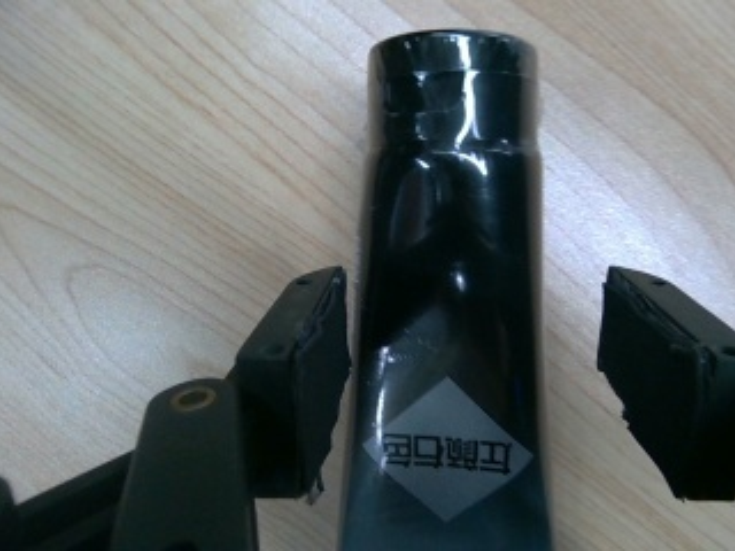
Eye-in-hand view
**Question:** Please work out how wide the grey diamond label at (444,448) is. Measure in centimetres.
**Answer:** 2.6

